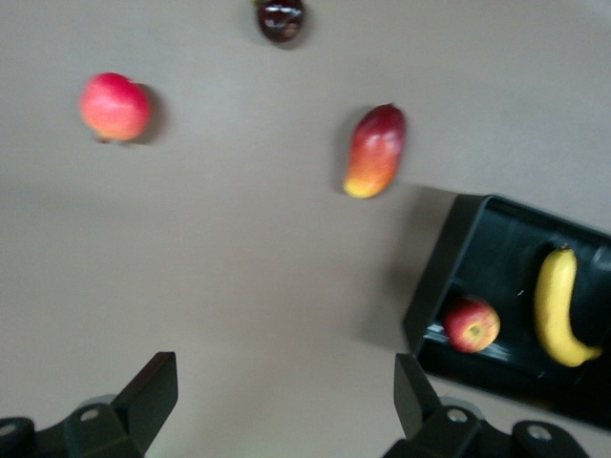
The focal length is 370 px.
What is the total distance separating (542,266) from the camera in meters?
0.52

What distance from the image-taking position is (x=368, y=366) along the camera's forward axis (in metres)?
0.58

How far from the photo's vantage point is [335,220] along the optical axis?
53.1cm

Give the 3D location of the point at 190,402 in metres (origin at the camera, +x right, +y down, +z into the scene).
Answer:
(-0.194, 0.278, 0.604)

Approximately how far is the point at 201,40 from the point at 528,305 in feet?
1.96

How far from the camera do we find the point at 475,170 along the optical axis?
512 mm

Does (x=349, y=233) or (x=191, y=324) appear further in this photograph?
(x=191, y=324)

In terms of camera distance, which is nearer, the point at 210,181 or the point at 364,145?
the point at 364,145

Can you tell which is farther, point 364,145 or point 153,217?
point 153,217

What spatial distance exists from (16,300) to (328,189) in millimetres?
509

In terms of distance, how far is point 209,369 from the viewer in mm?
590

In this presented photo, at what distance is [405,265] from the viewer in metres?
0.55

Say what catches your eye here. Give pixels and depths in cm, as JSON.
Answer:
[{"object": "apple", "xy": [472, 325], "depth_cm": 49.0}, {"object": "box", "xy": [450, 271], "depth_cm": 45.3}, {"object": "banana", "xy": [560, 307], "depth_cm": 51.1}]

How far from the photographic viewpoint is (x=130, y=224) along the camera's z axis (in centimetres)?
53.7

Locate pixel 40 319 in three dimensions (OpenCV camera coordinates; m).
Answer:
(-0.420, 0.135, 0.574)

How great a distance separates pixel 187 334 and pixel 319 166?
1.081ft

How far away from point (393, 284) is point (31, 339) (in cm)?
57.4

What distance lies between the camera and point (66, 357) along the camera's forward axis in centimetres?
58.9
